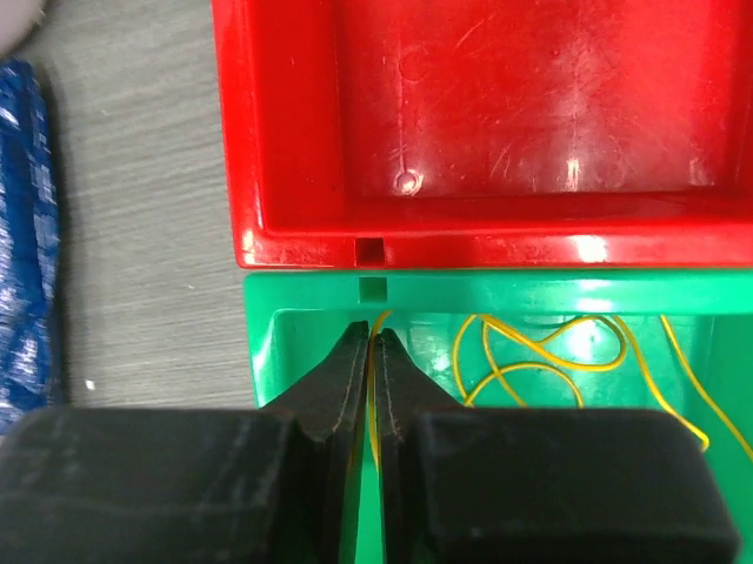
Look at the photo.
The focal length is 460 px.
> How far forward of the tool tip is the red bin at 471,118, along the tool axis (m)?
0.073 meters
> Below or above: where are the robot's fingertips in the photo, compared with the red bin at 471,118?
Below
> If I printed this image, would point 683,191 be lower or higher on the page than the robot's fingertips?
Higher
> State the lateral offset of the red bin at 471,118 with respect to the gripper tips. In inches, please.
Right by 1.4 inches
